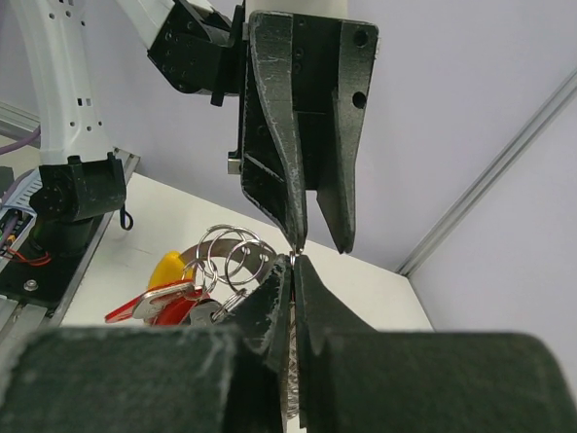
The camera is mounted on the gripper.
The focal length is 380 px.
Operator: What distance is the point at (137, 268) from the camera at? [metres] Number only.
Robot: 0.550
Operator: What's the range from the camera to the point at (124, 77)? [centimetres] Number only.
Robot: 69.1
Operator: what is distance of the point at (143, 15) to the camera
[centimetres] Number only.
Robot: 33.0
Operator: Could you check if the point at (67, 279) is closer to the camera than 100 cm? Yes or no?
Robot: yes
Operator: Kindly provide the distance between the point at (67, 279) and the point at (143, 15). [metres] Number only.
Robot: 0.327
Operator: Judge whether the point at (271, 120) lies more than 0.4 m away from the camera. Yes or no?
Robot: no
